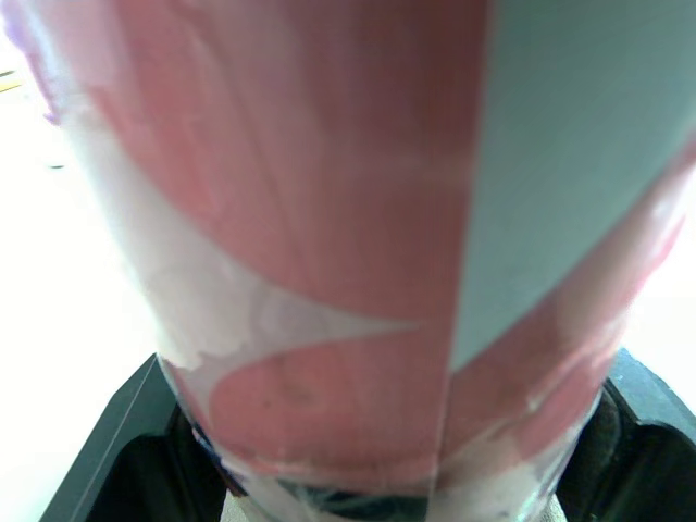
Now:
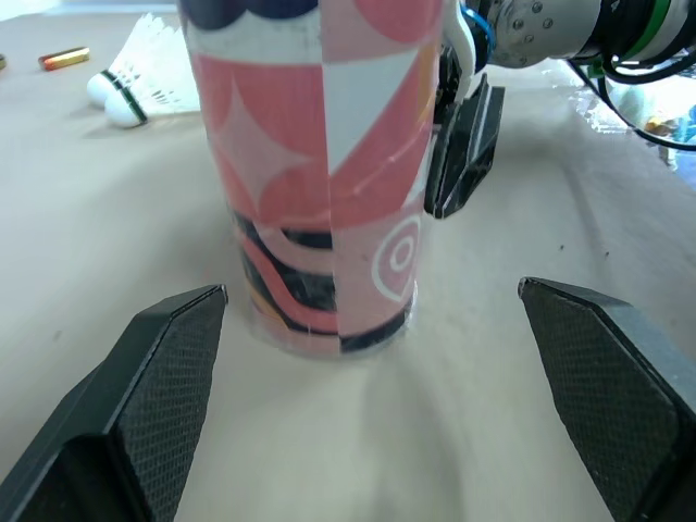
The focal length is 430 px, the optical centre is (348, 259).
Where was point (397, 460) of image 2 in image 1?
out of view
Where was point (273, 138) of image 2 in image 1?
moved
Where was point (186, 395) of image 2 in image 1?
on the gripper
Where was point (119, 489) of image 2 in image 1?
on the gripper
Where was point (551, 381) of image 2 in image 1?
out of view
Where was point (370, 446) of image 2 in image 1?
out of view
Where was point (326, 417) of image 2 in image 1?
out of view
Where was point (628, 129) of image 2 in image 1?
out of view
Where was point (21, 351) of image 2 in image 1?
out of view
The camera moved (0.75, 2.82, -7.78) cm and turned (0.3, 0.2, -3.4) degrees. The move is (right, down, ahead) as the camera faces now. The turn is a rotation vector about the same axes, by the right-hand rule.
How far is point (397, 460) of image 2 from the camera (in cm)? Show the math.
In image 1: out of view, so can't triangulate
Depth by eye ≈ 11.6 cm
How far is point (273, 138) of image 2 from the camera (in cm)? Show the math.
In image 1: it moved, so can't triangulate
Depth by eye ≈ 9.3 cm
